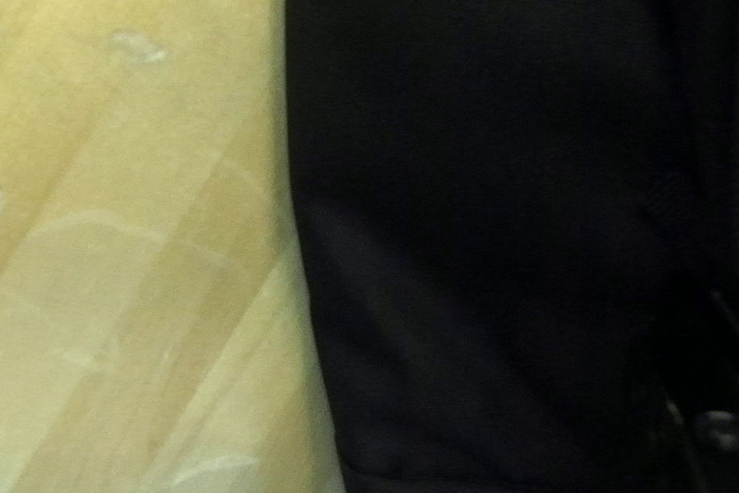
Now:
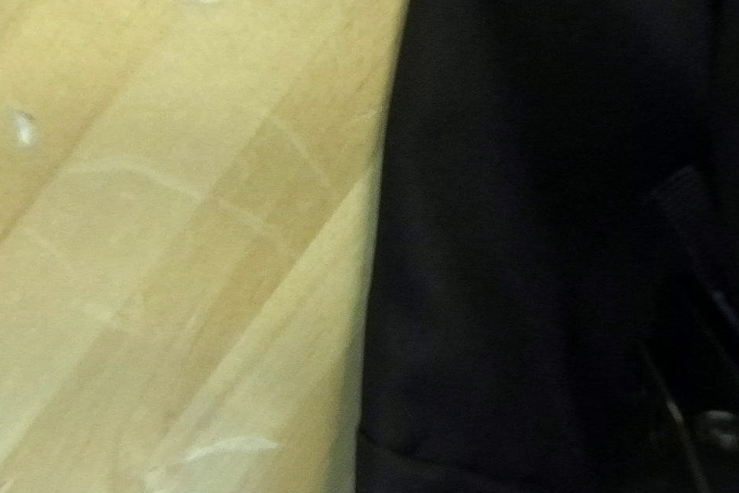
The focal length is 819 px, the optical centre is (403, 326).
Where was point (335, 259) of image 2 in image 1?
[296, 282]
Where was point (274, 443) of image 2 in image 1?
[254, 458]
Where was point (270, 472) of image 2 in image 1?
[253, 485]
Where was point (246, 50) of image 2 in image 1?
[194, 99]
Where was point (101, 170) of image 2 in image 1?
[68, 226]
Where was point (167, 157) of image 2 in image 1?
[129, 207]
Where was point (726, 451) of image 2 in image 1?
on the gripper
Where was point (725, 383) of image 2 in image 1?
on the gripper
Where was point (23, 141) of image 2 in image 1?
out of view
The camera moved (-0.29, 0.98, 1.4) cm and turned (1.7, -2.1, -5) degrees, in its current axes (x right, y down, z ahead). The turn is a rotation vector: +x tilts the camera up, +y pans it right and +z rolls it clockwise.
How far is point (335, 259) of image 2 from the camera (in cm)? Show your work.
Match in image 1: (296, 282)
Lens distortion: small
With the camera's turn undone = (296, 282) rotated by (-1.7, 2.1, 5) degrees = (330, 299)
Disparity in y = 299 - 259 = 40 px
Pixels from centre = 299 - 326 = -27 px
Depth = (focal length * move down - pixels from centre * move ahead) / disparity = (819 * 0.98 - (-27) * 1.4) / 40 = (802.62 - (-37.8)) / 40 = 840.42 / 40 = 21.0 cm
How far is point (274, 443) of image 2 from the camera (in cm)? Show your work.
Match in image 1: (254, 458)
Lens distortion: small
With the camera's turn undone = (254, 458) rotated by (-1.7, 2.1, 5) degrees = (272, 470)
Disparity in y = 470 - 443 = 27 px
Pixels from centre = 470 - 326 = 144 px
Depth = (focal length * move down - pixels from centre * move ahead) / disparity = (819 * 0.98 - 144 * 1.4) / 27 = (802.62 - 201.6) / 27 = 601.02 / 27 = 22.3 cm
